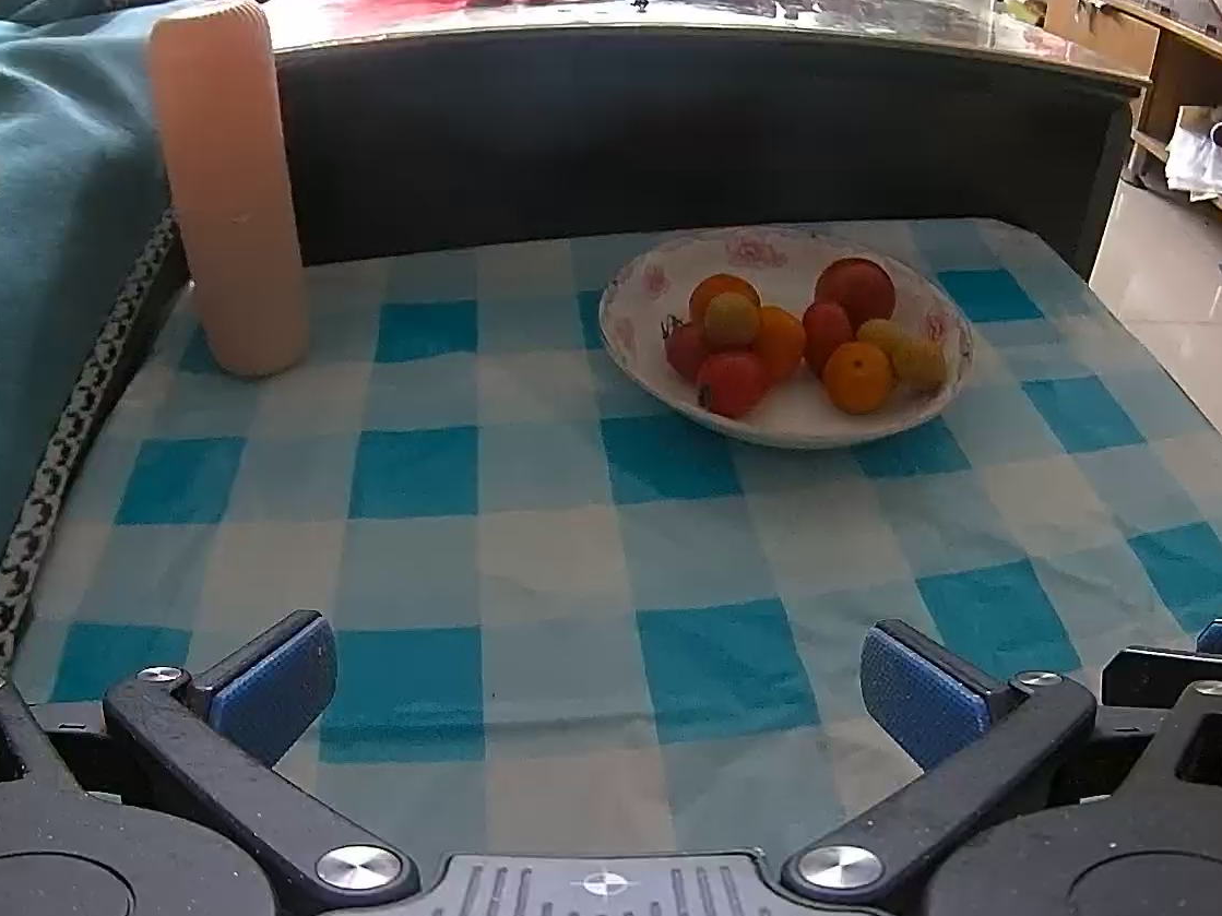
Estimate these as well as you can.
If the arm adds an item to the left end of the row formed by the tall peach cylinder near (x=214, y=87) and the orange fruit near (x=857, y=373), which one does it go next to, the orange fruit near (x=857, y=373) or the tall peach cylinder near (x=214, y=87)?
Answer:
The tall peach cylinder.
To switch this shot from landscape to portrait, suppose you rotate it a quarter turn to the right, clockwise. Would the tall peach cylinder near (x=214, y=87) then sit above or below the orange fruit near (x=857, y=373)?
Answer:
Above.
